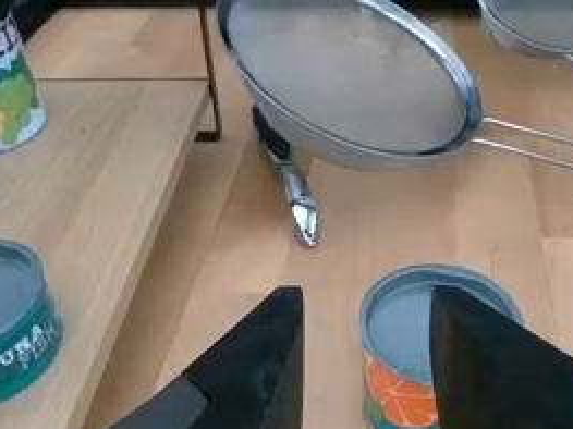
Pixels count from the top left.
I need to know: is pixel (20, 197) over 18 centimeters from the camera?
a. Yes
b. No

a

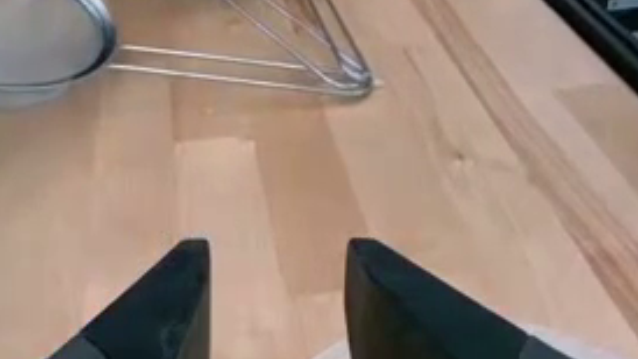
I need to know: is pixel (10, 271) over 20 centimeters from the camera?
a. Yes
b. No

a

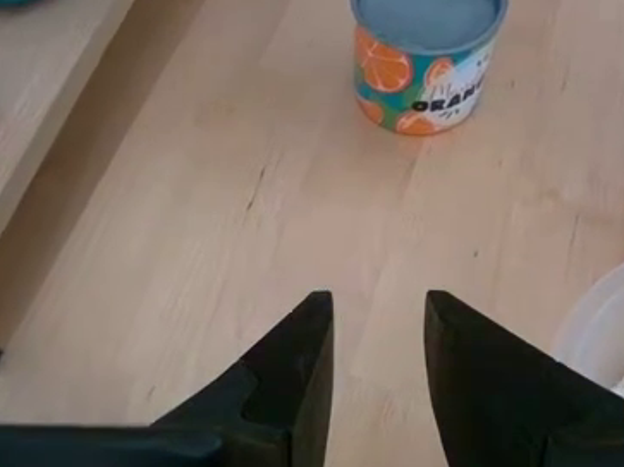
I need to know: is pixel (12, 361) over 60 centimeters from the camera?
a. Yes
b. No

b

